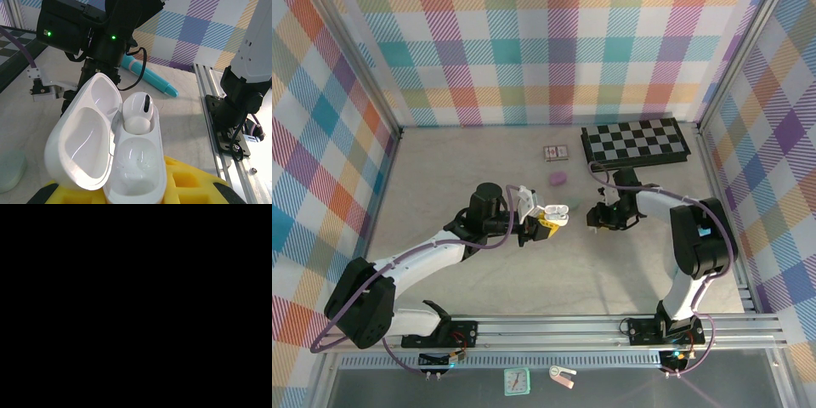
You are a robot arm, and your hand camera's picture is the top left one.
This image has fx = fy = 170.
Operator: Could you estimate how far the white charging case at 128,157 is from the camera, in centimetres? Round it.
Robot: It's 6 centimetres away.
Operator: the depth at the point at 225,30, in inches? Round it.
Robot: Roughly 23 inches.
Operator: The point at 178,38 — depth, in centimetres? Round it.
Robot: Looks like 63 centimetres.
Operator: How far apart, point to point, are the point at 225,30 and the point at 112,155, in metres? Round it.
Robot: 0.68 metres or so.
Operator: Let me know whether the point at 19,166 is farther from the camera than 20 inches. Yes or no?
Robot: No.
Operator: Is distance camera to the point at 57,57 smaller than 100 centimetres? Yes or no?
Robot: Yes.
